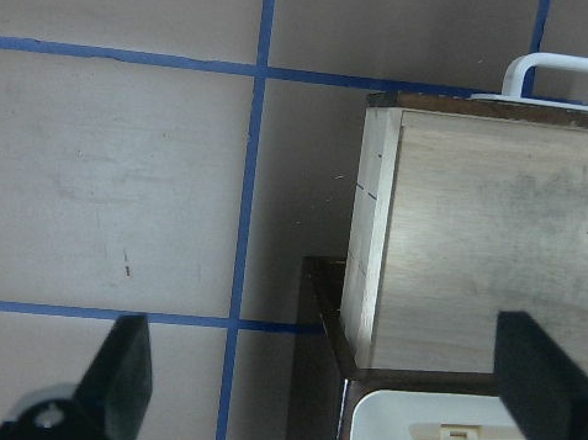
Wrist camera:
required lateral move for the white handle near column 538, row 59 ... Right.
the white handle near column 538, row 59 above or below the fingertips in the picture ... Above.
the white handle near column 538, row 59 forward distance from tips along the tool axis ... 8.7 inches.
